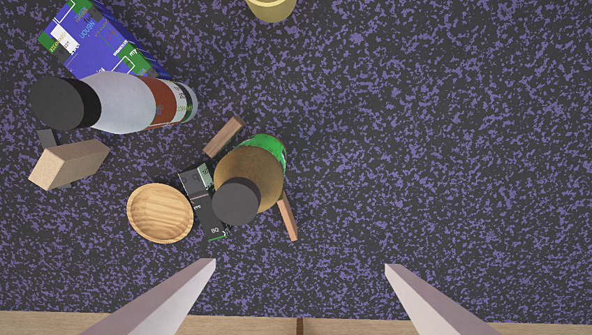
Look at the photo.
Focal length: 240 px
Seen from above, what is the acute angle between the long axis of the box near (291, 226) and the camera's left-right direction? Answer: Roughly 72°.
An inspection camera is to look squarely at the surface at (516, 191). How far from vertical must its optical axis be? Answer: Roughly 0°.
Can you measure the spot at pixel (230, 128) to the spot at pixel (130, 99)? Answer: Roughly 10 centimeters.
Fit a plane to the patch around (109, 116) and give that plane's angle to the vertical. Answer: Roughly 19°.
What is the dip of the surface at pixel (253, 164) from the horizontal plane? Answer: Roughly 62°.
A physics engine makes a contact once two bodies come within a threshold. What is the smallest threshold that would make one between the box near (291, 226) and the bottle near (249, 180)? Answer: Roughly 2 centimeters.
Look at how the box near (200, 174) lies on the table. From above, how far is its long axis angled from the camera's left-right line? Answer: Roughly 73°.
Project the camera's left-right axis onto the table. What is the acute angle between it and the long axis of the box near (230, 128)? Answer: Roughly 45°.
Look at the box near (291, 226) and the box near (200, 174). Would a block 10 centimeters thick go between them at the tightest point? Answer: Nope.
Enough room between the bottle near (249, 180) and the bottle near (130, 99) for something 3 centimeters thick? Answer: Yep.
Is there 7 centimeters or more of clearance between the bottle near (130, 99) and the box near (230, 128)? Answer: Nope.
